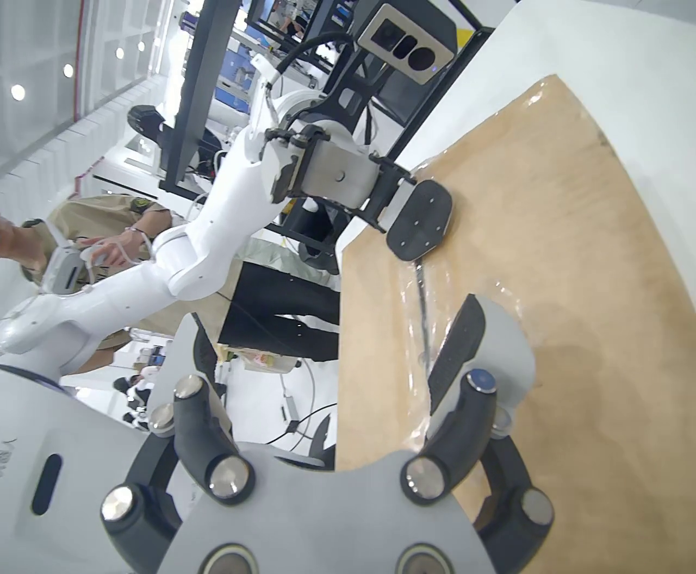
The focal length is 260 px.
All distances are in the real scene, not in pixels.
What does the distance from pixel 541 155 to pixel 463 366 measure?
0.14 meters

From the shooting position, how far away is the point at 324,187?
212 mm

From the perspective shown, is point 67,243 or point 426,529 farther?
point 67,243

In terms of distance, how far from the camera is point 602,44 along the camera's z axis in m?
0.27

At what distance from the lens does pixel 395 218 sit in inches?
8.70

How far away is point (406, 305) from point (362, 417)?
0.10 metres

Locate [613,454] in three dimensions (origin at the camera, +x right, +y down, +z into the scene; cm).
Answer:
(10.4, 6.8, 9.6)

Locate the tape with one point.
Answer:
(418, 304)

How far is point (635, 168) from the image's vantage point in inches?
8.93

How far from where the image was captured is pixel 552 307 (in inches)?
5.06

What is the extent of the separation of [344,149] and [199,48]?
0.52 m

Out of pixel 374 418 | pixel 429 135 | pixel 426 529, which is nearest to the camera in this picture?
pixel 426 529

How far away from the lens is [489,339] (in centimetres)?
7.7

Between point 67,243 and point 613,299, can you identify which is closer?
point 613,299

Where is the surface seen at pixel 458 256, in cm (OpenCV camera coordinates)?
(7.6, -1.7, 18.2)

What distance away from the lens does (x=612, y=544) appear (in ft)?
0.28

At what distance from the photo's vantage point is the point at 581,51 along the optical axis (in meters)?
0.29

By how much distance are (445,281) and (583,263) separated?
0.258 ft
